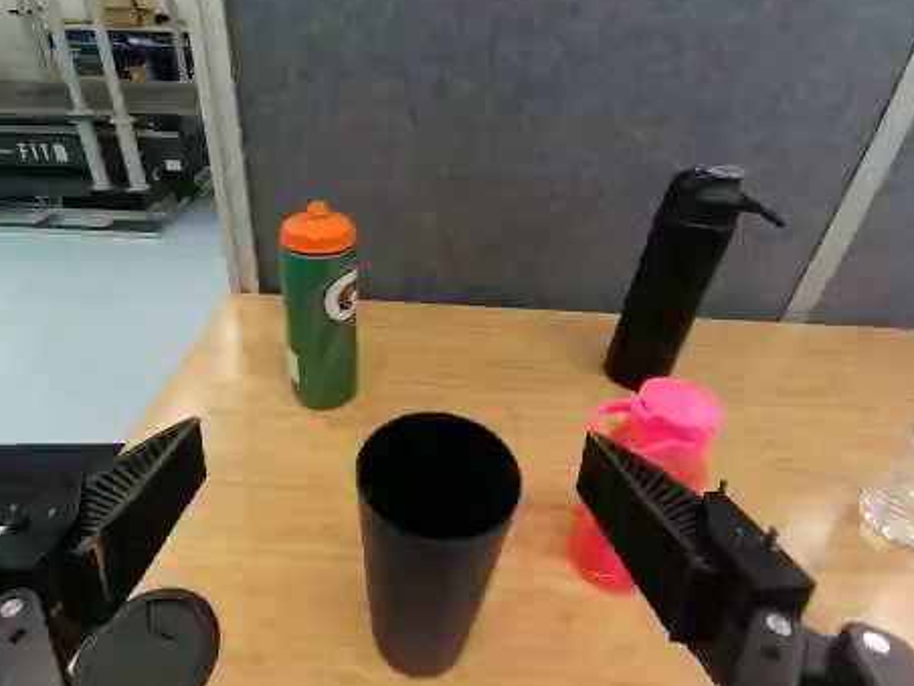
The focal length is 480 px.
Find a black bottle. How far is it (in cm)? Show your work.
Position in the image: (670, 280)
Edge pixels: (603, 364), (743, 181)
Apparent span = √((743 − 603)² + (364 − 181)²) = 230 px
Actual span ≈ 24.3 cm
Depth = focal length × actual span / apparent span = 480 × 24.3 / 230 = 50.7 cm
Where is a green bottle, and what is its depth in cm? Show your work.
Position in the image: (322, 332)
Edge pixels: (313, 201), (328, 409)
Apparent span = √((328 − 313)² + (409 − 201)²) = 209 px
Actual span ≈ 22.2 cm
Depth = focal length × actual span / apparent span = 480 × 22.2 / 209 = 51.0 cm
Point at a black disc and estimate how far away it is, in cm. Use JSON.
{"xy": [146, 658], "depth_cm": 32.2}
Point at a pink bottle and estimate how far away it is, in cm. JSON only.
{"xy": [660, 434], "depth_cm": 29.7}
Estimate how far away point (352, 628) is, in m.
0.347
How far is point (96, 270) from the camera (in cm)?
228.3
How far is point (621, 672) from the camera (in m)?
0.329
